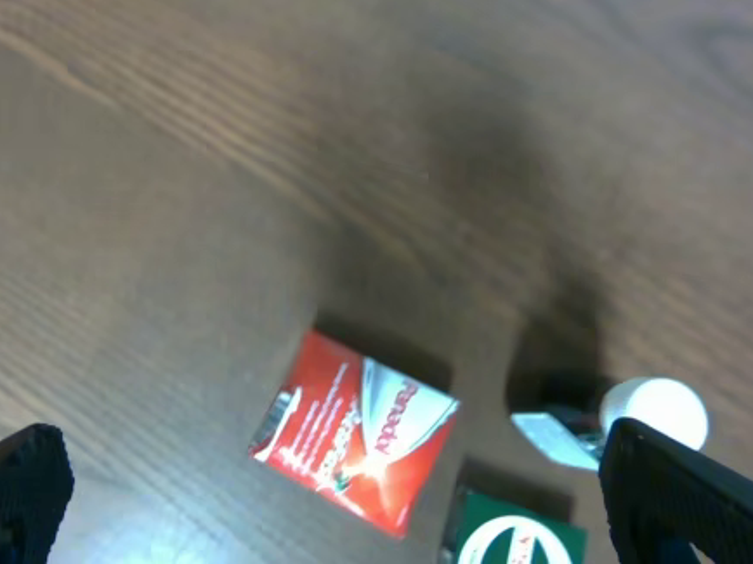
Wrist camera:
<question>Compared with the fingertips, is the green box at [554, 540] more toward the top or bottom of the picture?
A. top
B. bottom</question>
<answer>B. bottom</answer>
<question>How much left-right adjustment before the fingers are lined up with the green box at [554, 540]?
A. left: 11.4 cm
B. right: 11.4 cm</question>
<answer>B. right: 11.4 cm</answer>
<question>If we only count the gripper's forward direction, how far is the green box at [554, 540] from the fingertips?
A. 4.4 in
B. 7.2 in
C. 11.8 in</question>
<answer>A. 4.4 in</answer>
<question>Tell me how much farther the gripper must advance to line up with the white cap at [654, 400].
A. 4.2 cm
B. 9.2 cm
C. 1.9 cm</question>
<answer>B. 9.2 cm</answer>
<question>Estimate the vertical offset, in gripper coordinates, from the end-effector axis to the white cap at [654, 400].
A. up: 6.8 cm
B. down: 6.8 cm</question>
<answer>B. down: 6.8 cm</answer>
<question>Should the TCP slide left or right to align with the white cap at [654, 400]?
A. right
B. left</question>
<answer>A. right</answer>
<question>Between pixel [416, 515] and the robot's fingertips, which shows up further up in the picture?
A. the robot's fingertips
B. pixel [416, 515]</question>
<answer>A. the robot's fingertips</answer>
